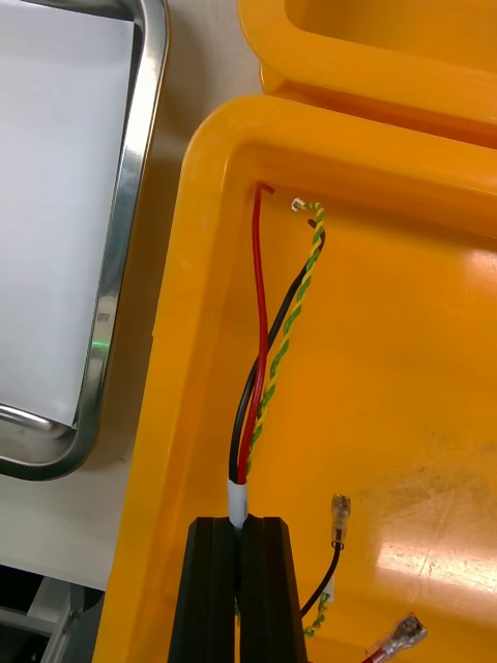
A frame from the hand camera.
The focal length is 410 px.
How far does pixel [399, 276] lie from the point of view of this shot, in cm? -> ~21.3 cm
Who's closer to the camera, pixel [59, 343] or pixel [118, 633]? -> Pixel [118, 633]
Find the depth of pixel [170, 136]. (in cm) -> ~20.8 cm
